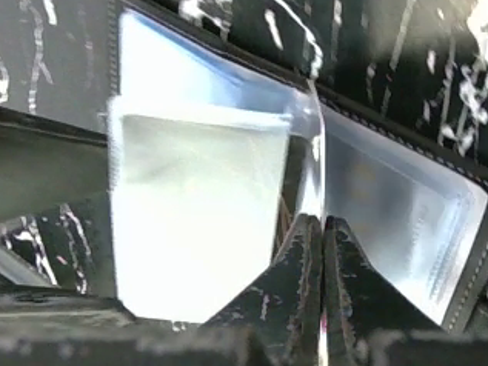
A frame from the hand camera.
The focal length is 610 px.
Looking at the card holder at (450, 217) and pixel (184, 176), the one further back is pixel (184, 176).
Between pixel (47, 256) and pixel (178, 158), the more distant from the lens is pixel (47, 256).
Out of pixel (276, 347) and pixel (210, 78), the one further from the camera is pixel (210, 78).
